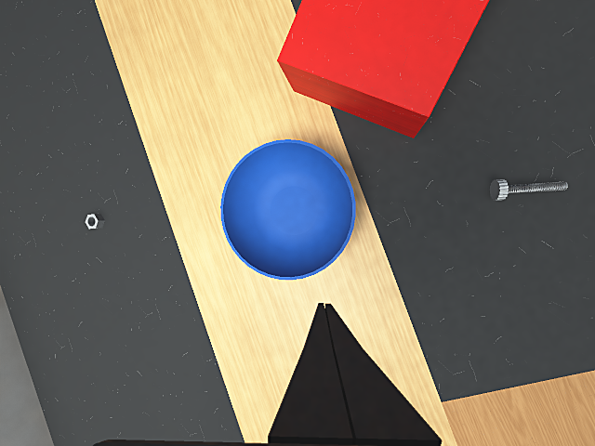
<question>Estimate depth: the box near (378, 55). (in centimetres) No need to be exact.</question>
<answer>around 21 cm</answer>
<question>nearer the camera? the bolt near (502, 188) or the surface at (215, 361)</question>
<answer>the bolt near (502, 188)</answer>
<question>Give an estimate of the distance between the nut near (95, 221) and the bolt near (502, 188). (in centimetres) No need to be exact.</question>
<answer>around 47 cm</answer>
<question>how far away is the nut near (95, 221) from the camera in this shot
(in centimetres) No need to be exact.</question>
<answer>around 35 cm</answer>
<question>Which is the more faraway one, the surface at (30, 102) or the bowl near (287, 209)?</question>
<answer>the surface at (30, 102)</answer>
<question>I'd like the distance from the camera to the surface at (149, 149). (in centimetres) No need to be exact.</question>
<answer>around 34 cm</answer>
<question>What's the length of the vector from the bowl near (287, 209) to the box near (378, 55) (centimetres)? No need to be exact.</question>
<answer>around 17 cm</answer>
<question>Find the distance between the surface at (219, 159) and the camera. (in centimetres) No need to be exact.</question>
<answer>around 31 cm</answer>
